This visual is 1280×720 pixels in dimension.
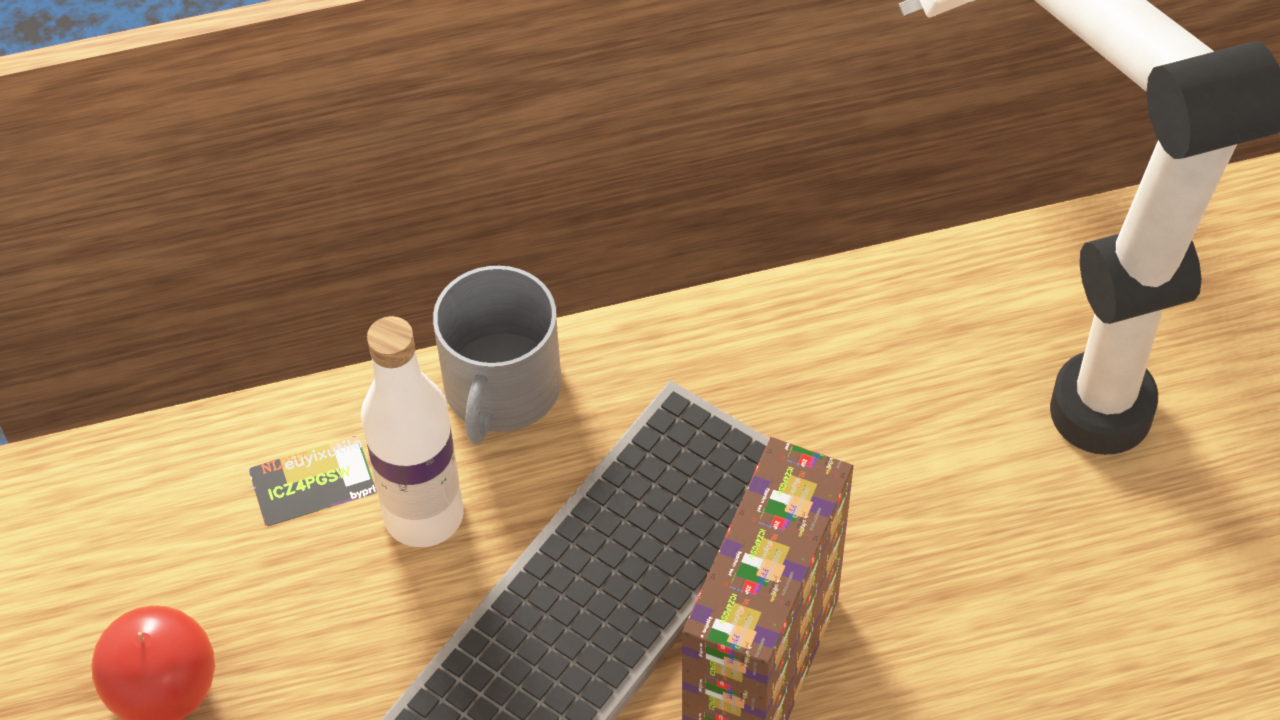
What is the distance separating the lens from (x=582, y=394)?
1.762 meters

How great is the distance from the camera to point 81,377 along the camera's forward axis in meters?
2.113

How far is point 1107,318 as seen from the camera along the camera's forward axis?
158.6 centimetres

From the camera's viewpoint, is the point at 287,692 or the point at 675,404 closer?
the point at 287,692

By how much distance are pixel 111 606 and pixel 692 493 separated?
16.95 inches

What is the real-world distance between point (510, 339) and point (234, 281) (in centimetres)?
38.2

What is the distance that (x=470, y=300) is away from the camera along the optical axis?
5.716ft

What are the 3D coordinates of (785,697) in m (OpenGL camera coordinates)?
(0.098, -0.228, -1.552)

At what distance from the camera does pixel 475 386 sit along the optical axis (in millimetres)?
1673

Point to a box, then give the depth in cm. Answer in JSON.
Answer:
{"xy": [768, 590], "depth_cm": 145.2}

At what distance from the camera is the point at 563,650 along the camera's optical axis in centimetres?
162.0

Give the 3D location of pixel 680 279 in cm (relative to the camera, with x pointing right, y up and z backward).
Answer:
(3.9, 7.9, -223.9)

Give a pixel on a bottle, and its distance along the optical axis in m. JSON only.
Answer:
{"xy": [409, 441], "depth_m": 1.572}

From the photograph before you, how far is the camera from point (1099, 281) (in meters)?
1.582

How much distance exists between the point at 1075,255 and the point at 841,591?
36.1 centimetres

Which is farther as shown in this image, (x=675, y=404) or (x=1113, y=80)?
(x=1113, y=80)

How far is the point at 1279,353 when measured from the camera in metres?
1.772

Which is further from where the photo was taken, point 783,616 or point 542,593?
point 542,593

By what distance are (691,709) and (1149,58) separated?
51.5 cm
